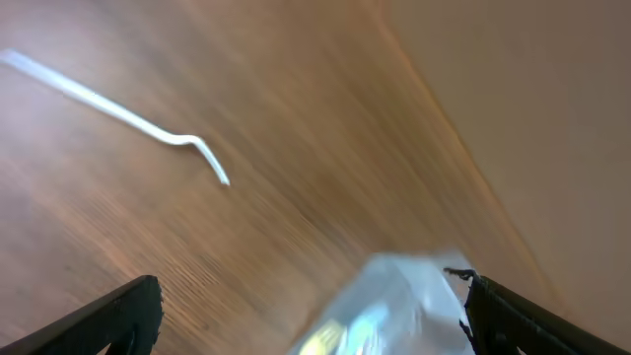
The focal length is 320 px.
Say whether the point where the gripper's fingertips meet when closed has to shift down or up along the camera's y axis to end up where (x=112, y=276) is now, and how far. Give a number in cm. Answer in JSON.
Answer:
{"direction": "down", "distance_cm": 3.9}

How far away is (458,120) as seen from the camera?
418mm

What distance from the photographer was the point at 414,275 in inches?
14.96

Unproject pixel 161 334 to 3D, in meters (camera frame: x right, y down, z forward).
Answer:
(-0.120, 0.121, 0.246)

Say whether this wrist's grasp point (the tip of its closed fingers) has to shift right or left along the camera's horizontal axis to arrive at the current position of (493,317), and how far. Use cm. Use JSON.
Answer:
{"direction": "right", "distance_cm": 4.6}

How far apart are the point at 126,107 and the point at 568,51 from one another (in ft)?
1.256

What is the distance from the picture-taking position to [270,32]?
315mm

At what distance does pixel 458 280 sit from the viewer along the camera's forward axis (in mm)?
419

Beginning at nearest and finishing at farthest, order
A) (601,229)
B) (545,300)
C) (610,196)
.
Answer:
(610,196) < (601,229) < (545,300)

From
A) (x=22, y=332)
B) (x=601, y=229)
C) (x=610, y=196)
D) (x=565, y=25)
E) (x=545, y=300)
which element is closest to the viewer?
(x=22, y=332)

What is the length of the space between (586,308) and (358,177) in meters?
0.465

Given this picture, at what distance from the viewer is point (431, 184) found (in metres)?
0.407

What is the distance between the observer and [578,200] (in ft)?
1.251

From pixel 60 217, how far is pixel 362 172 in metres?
0.268

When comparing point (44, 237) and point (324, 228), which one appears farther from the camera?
point (324, 228)

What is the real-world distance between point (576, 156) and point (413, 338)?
0.273m

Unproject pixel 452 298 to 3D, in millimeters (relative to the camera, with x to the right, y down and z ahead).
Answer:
(174, 154, 409)

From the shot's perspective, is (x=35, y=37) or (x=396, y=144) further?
(x=396, y=144)

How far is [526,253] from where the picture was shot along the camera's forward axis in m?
0.501

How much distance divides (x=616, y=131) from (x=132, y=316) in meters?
0.411

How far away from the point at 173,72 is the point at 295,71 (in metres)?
0.116

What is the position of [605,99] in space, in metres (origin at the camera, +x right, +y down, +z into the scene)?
(0.267, -0.073, 0.293)

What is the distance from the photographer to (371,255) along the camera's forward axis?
0.351m

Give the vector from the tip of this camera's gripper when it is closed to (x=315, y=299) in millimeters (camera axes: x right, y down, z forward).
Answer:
(0, 85, 219)

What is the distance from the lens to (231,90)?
29.1 cm

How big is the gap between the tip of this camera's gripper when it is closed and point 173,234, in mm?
198
